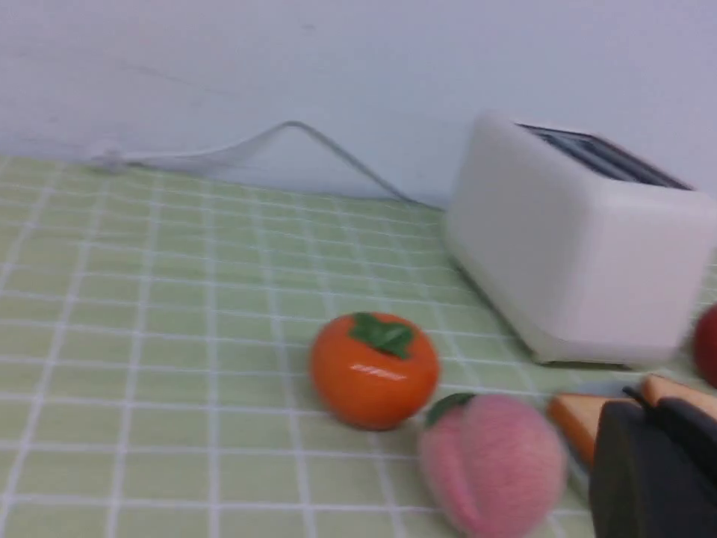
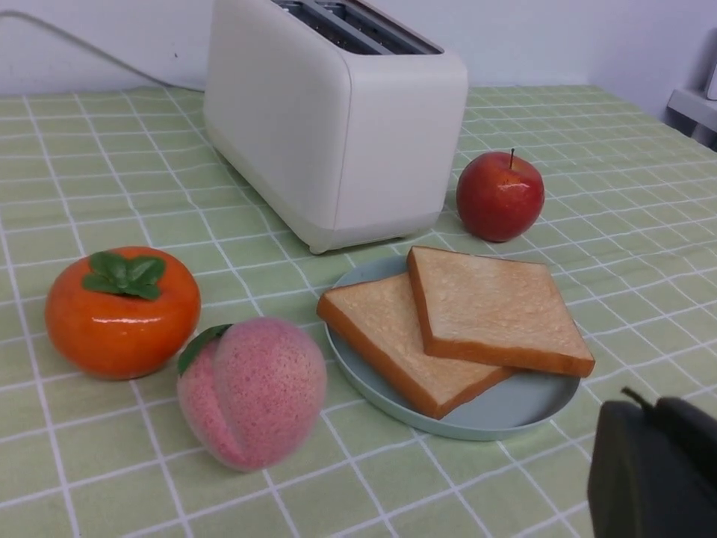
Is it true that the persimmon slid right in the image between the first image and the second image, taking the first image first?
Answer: No
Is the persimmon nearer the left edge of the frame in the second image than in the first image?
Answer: Yes
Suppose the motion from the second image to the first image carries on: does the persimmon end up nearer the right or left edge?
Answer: Right
